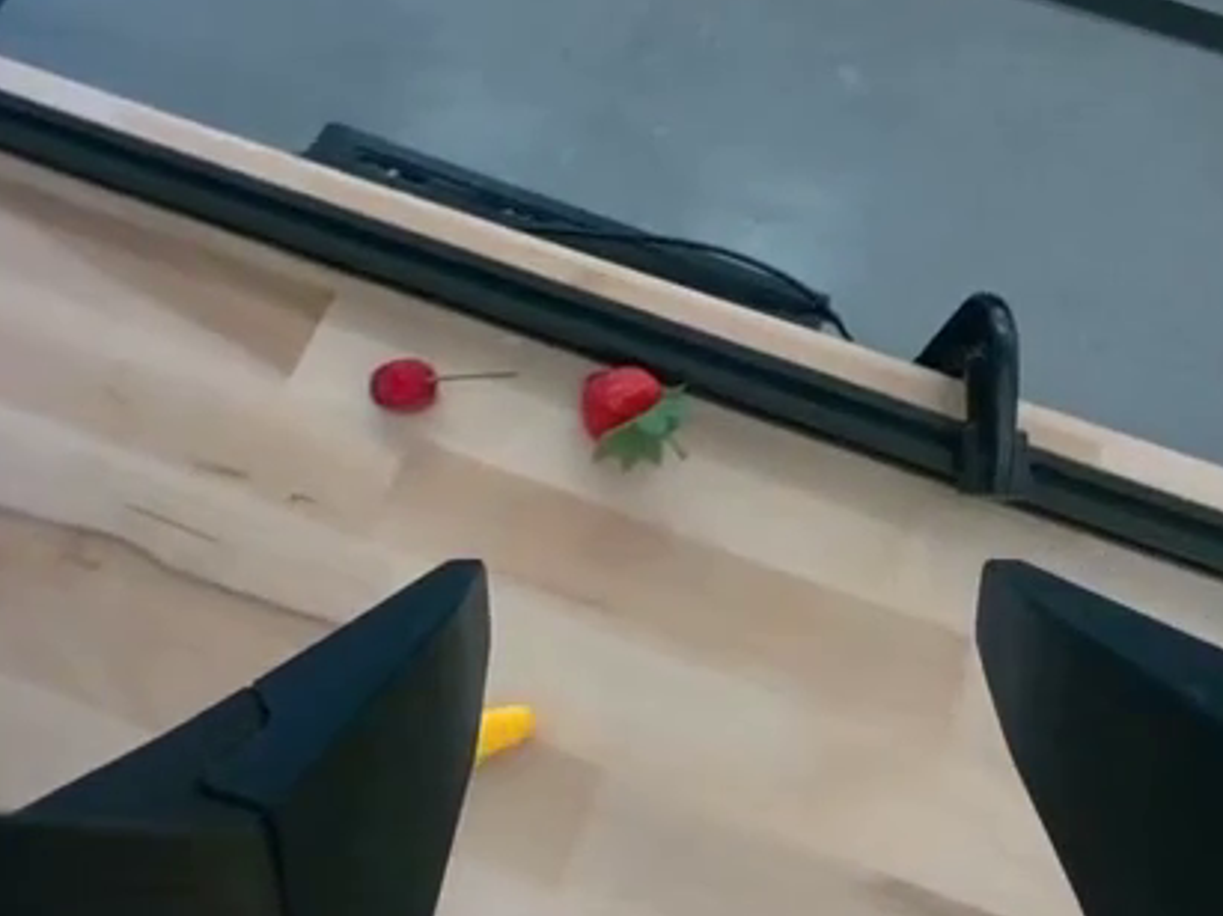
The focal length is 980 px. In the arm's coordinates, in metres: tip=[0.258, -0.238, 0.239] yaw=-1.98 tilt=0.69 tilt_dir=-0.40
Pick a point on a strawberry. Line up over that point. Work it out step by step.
Strawberry: pixel (629, 408)
Spot straight below the gripper: (701, 723)
Error right in the image ~ -0.026 m
Error up in the image ~ 0.108 m
Image right, in the arm's axes = (cos(yaw), sin(yaw)) = (cos(-1.98), sin(-1.98)) = (-0.398, -0.917)
Image up, in the arm's axes = (-sin(yaw), cos(yaw)) = (0.917, -0.398)
Move = error right * image right + error up * image up = -0.026 * (-0.398, -0.917) + 0.108 * (0.917, -0.398) = (0.109, -0.019) m
Target = tip + move = (0.258, -0.238) + (0.109, -0.019) = (0.367, -0.257) m
Length of the move = sqrt(0.109**2 + (-0.019)**2) = 0.111 m
Lined up before moving (within 0.02 m)? 0.111 >= 0.02, so no
